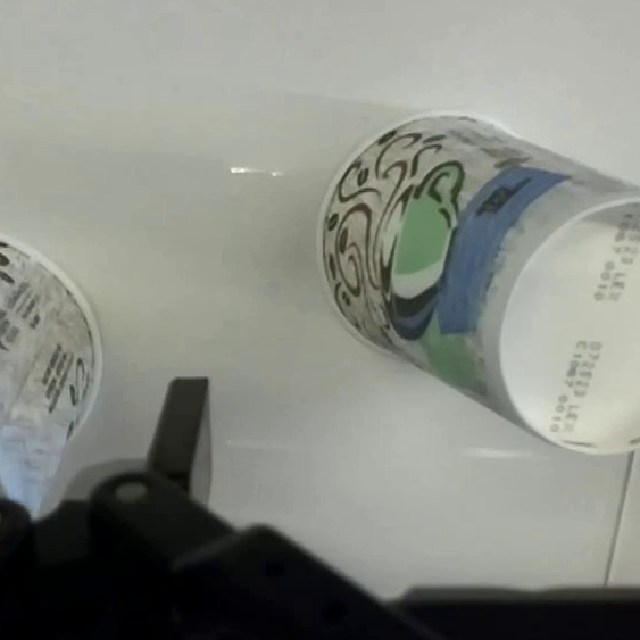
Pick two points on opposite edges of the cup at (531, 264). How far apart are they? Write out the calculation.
Real size ~ 6.1 cm
Opposite edges: (474, 398), (576, 163)
Apparent size = sqrt((576 - 474)**2 + (398 - 163)**2) = 256 px
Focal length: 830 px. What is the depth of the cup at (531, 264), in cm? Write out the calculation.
Distance from the camera = focal length * real size / apparent size = 830 * 6.1 / 256 = 19.8 cm
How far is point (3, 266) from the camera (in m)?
0.25
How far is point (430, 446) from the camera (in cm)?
31.5
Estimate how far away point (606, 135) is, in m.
0.29
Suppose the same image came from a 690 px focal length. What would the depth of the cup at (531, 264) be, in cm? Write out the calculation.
Distance from the camera = focal length * real size / apparent size = 690 * 6.1 / 256 = 16.4 cm
